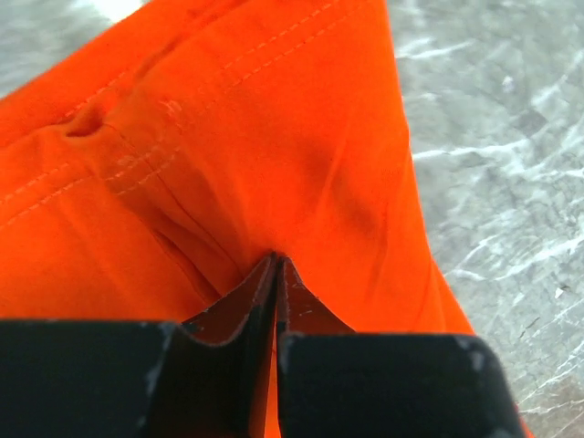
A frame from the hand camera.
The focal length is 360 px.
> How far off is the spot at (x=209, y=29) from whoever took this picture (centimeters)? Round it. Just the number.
11
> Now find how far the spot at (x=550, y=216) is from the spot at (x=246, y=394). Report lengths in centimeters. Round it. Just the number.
24
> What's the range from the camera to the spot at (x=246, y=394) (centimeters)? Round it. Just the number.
7
